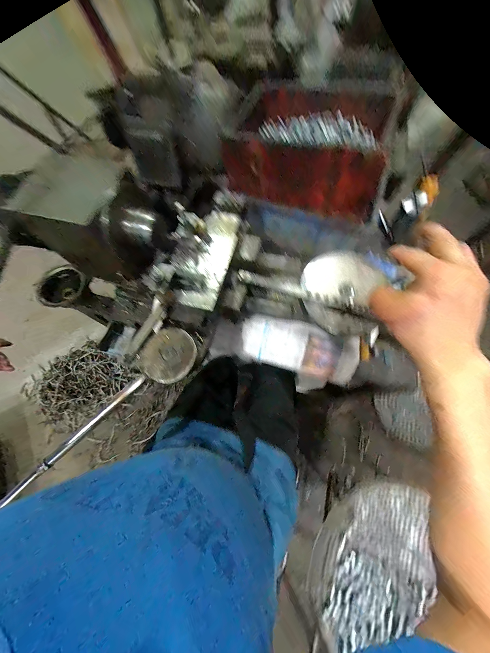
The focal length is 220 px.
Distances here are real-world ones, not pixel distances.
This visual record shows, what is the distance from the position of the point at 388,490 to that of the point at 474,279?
526 millimetres

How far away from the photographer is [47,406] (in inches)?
48.47

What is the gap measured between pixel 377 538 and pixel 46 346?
1607 millimetres

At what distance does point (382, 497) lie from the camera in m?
0.50

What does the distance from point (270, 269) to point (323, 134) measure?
35.4 centimetres

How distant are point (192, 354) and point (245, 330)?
0.18 meters

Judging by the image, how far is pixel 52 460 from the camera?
38.6cm

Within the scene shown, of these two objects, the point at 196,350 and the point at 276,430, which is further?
the point at 276,430

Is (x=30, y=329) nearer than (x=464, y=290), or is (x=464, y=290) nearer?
(x=464, y=290)

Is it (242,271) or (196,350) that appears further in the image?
(242,271)

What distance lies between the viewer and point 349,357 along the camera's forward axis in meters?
0.52

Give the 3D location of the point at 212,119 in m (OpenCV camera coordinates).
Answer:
(-0.084, -0.526, 0.571)

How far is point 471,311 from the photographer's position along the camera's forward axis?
0.19 metres

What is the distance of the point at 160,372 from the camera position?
402mm

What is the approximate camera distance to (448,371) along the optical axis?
0.19m

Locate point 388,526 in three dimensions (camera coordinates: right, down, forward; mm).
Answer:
(308, 428, 480)

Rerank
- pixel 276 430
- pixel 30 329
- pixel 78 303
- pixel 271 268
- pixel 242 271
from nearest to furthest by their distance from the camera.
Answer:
pixel 242 271 < pixel 271 268 < pixel 276 430 < pixel 78 303 < pixel 30 329

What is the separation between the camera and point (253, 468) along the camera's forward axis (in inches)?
17.92

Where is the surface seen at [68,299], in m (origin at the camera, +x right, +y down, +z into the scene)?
(-0.501, -0.078, 0.636)

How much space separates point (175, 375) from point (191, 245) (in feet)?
0.85

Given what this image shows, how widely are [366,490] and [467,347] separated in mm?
480

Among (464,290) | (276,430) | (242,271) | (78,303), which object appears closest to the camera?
(464,290)

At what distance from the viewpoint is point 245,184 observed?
1.928ft
